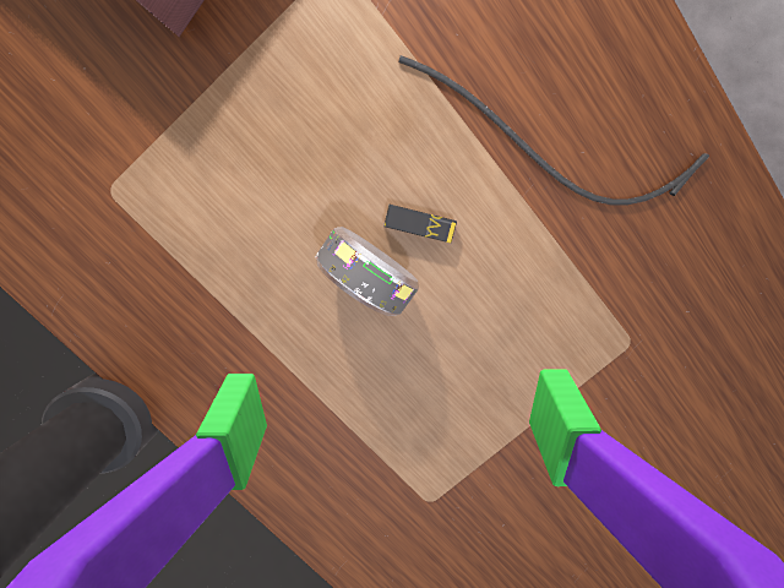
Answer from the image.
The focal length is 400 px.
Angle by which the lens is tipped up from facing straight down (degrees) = 13
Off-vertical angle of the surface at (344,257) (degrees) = 57
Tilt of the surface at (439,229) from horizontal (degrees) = 0
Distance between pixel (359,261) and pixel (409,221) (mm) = 85
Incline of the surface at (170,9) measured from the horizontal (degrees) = 90
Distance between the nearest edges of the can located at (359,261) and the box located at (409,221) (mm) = 19
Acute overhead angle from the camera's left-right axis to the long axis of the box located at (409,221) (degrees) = 14
